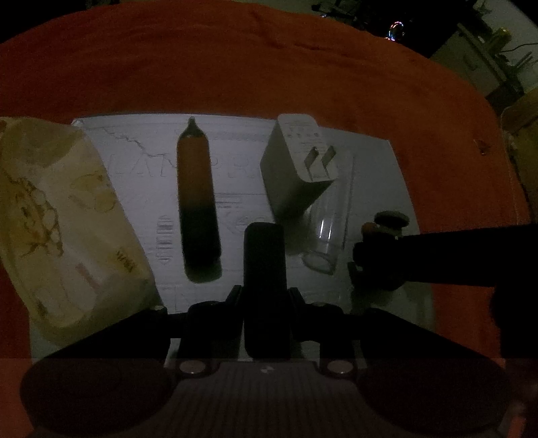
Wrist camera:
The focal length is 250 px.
Input: Looking at this image, is the orange-and-black pen-like tube placed to the right or the left of the white plug charger?
[a] left [b] right
Output: a
Input: Does the orange-and-black pen-like tube measure narrower than 1 centimetre?
[a] No [b] Yes
Output: a
